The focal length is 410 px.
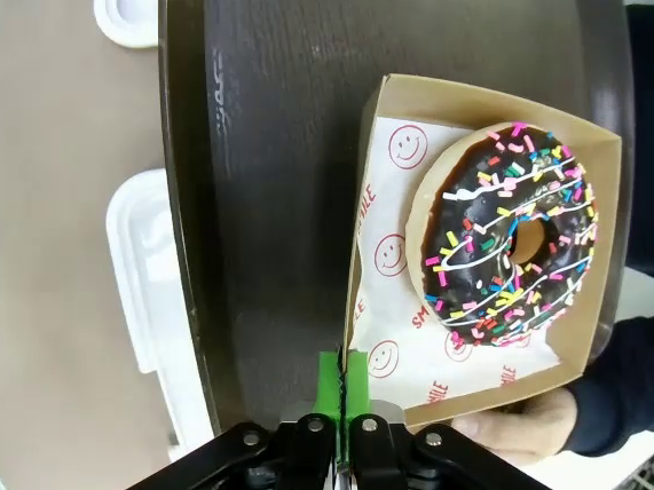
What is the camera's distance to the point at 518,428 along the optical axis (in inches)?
8.23

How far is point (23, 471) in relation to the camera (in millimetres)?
345

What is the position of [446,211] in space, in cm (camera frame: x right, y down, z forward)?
(3.9, -1.1, 13.3)

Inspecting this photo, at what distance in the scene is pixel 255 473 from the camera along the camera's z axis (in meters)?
0.090

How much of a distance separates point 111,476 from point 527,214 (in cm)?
49.7

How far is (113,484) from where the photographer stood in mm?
389

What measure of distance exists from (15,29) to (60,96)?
8.7 cm

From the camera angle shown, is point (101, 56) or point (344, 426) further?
point (101, 56)

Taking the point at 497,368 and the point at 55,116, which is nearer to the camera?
the point at 497,368

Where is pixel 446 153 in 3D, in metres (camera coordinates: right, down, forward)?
(0.041, -0.032, 0.139)

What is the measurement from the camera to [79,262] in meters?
0.330

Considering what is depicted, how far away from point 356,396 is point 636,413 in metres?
0.286

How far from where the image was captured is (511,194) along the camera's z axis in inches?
5.37

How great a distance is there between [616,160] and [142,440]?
1.591 feet

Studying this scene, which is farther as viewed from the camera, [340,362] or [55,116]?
[55,116]

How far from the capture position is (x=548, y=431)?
213mm

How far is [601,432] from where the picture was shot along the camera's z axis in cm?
23.6
